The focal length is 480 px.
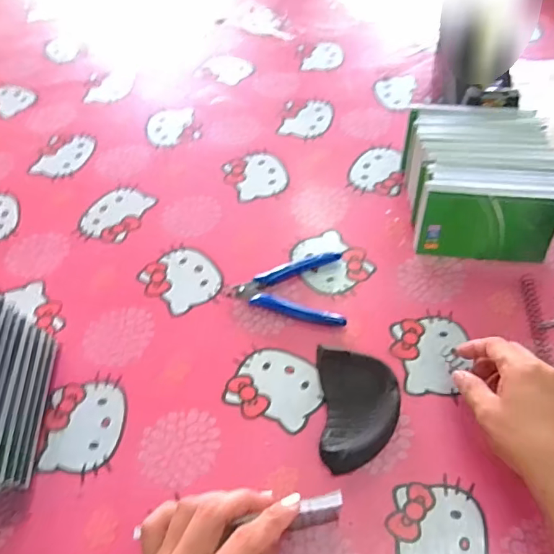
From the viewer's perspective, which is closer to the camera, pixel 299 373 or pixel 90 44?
pixel 299 373

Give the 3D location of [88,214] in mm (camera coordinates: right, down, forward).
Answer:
(-218, -74, 575)

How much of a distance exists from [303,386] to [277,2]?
2.349 ft

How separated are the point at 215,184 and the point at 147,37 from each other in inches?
16.09

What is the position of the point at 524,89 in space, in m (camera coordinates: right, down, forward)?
(0.348, -0.263, 0.652)

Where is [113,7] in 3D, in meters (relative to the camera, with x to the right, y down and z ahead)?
(-0.302, -0.503, 0.917)

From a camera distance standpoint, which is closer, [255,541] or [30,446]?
[255,541]

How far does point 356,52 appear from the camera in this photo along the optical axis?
731 mm

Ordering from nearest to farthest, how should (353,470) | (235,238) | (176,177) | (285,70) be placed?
(353,470) < (235,238) < (176,177) < (285,70)

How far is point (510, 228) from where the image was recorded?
0.462 m

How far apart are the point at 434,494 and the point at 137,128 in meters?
0.568

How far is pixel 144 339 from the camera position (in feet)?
1.554

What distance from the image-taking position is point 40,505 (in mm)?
395

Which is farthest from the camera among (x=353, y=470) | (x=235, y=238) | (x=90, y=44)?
(x=90, y=44)

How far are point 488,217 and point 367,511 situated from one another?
29.2 cm

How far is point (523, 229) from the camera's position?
1.512ft

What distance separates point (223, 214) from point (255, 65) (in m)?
0.309

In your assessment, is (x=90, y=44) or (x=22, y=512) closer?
(x=22, y=512)

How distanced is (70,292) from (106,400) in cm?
13.6

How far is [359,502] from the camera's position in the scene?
1.220 ft

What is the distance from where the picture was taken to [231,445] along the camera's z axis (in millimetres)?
409

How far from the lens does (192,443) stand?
412 millimetres

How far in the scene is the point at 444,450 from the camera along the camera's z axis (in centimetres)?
38.8
